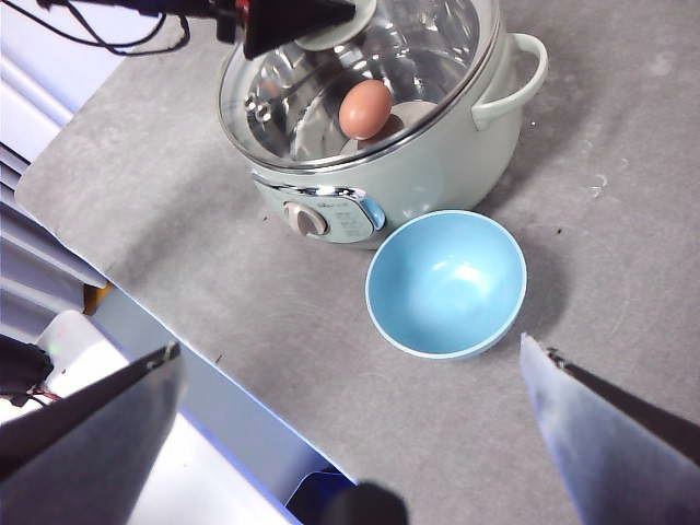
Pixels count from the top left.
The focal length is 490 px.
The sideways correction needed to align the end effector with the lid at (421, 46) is 6 cm right.
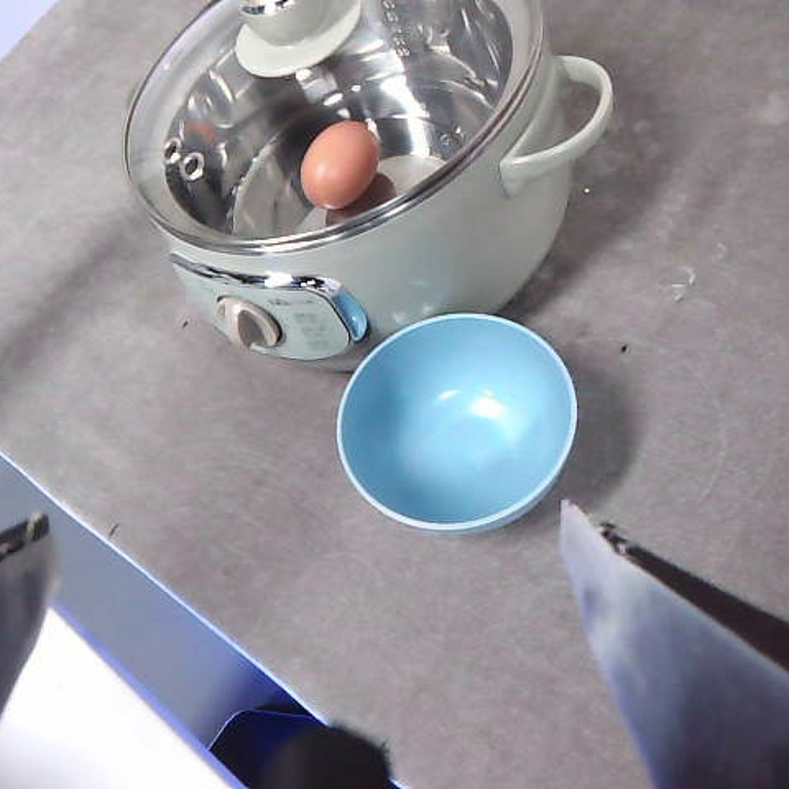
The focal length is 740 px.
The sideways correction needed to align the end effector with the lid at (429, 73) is 7 cm right.
